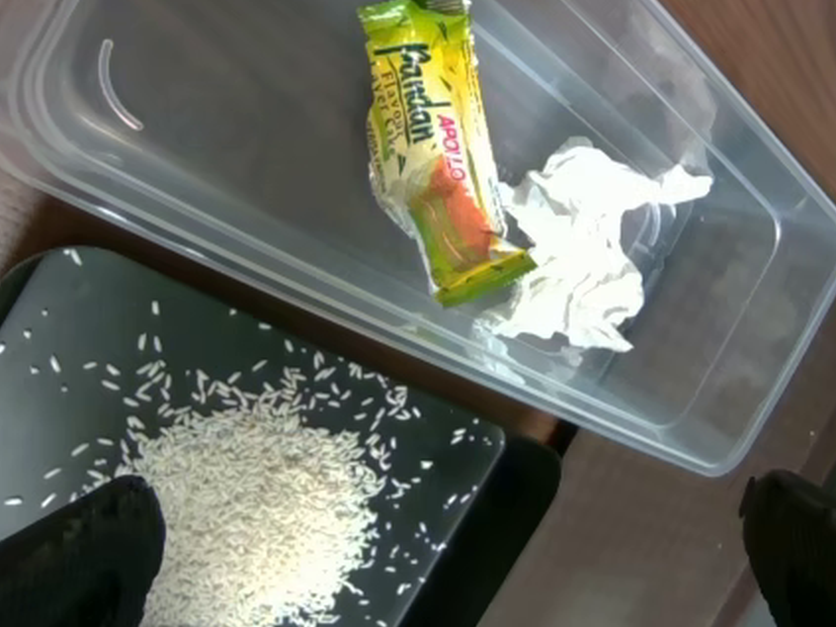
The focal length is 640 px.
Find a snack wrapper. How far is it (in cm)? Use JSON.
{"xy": [427, 119], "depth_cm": 25.8}
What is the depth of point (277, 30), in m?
0.249
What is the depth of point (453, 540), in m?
0.366
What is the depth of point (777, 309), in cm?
30.6
